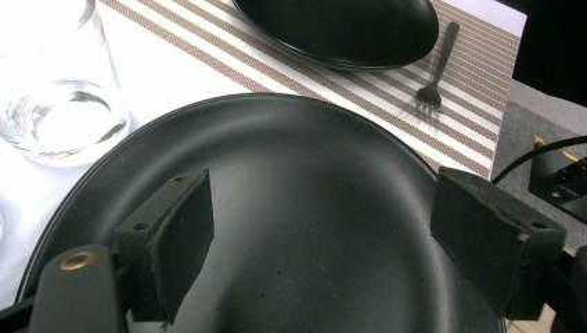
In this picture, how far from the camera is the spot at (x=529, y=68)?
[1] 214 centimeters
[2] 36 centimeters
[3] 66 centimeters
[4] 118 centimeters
4
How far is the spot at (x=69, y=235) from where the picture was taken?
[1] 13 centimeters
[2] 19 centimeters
1
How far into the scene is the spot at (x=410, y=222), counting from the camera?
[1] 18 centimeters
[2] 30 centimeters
1
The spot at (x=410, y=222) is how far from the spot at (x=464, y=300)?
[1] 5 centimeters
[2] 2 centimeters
1
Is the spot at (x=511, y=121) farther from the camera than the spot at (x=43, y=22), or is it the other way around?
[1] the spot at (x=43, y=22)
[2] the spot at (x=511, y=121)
2
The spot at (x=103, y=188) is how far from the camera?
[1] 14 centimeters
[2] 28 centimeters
1
